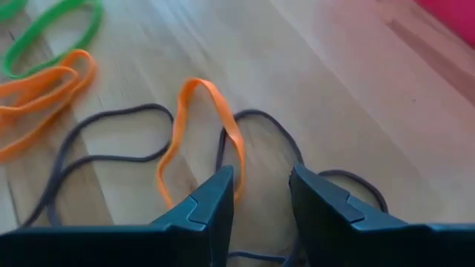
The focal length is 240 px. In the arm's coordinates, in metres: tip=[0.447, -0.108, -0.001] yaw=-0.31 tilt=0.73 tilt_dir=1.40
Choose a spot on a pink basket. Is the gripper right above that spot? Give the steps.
Pink basket: at (459, 18)
Spot straight below the gripper: (266, 177)
Offset right in the picture ≈ 0.103 m
Offset up in the picture ≈ 0.079 m
Picture right, in the arm's axes = (cos(yaw), sin(yaw)) = (cos(-0.31), sin(-0.31)) = (0.952, -0.305)
Picture up, in the arm's axes = (-sin(yaw), cos(yaw)) = (0.305, 0.952)
Move = offset right × picture right + offset up × picture up = 0.103 × (0.952, -0.305) + 0.079 × (0.305, 0.952) = (0.122, 0.044) m
Goal = tip + move = (0.447, -0.108) + (0.122, 0.044) = (0.569, -0.064) m
Length of the move = √(0.122² + 0.044²) = 0.130 m
Lined up (within 0.02 m)? 0.130 ≥ 0.02, so no
